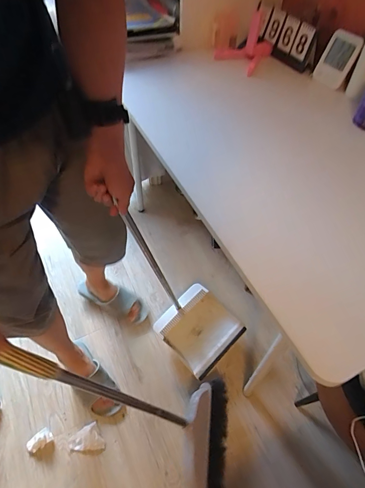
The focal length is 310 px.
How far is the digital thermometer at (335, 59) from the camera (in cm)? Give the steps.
Endpoints: (351, 32), (323, 84)
Real span ≈ 15.4 cm
Span in pixels = √((351 - 323)² + (84 - 32)²) = 59 px
Depth = focal length × real span / span in pixels = 310 × 15.4 / 59 = 80.9 cm
